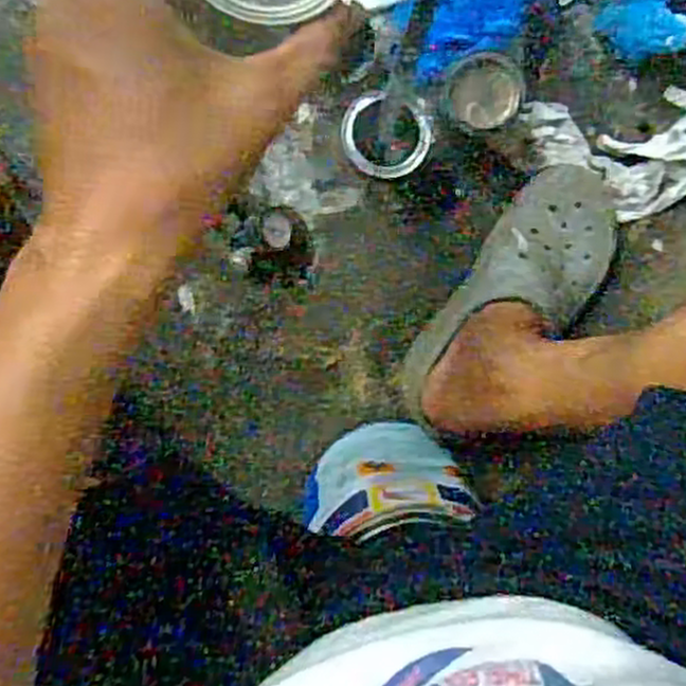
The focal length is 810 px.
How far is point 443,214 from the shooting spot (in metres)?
0.781

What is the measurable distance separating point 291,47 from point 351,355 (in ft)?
1.677

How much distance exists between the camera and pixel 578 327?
29.74 inches

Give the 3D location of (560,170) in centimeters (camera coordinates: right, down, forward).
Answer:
(21.2, -16.8, 75.1)

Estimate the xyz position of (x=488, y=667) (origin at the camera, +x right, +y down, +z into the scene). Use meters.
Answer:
(0.064, 0.133, 0.365)

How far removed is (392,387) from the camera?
81.1cm

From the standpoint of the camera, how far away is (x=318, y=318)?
2.631 ft

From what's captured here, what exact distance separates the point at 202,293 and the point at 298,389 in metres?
0.128

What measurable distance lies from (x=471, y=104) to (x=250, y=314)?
0.947ft

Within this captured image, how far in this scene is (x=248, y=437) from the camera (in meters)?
0.794

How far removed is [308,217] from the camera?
0.783m

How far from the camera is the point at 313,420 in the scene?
0.808 metres

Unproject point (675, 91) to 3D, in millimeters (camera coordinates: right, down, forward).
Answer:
(340, -255, 757)

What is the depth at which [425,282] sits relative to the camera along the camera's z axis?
797 mm

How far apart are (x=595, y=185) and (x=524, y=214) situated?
7.5cm

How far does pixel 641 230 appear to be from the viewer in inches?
32.76
